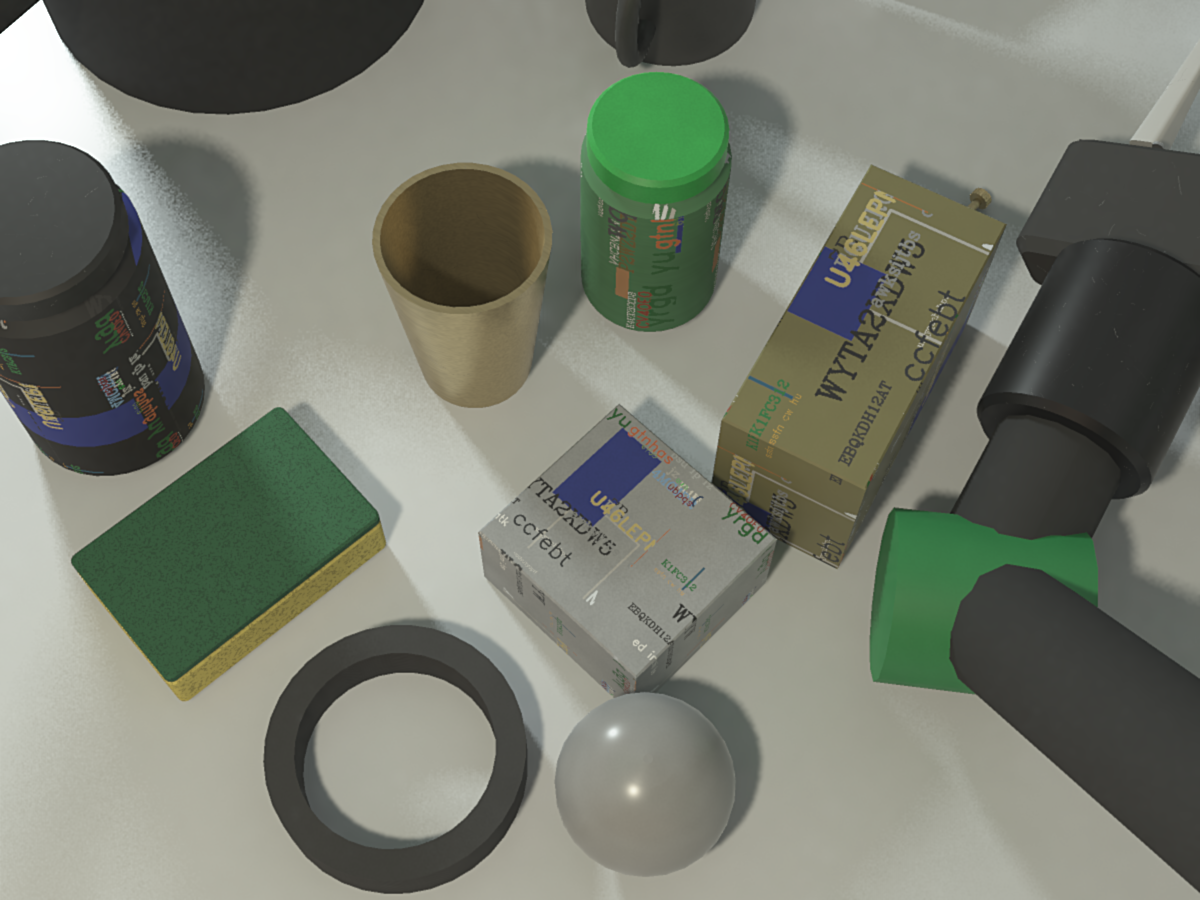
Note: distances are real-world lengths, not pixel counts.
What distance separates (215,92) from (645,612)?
332 mm

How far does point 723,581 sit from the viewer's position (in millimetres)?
642

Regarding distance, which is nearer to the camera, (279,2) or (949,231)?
(949,231)

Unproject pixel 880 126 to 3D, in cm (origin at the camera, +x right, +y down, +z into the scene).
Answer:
(13.2, -15.3, 79.6)

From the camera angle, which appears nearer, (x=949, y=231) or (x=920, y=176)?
(x=949, y=231)

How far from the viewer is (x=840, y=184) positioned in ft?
2.562

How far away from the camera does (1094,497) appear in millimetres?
627

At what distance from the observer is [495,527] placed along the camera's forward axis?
651mm

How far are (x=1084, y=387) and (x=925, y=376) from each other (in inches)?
2.35

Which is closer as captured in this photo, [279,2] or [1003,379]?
[1003,379]

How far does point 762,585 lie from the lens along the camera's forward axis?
2.265 ft

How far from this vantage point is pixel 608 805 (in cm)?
59.2

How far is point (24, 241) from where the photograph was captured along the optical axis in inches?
23.48

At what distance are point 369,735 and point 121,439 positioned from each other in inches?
6.15

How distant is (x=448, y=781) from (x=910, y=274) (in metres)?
0.269

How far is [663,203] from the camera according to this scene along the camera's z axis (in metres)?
0.654

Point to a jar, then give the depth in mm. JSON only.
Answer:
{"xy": [653, 200], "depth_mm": 653}

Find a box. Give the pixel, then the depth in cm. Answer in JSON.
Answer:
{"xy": [625, 555], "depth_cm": 64.7}

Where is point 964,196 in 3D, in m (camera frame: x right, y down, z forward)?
(0.168, -0.117, 0.779)
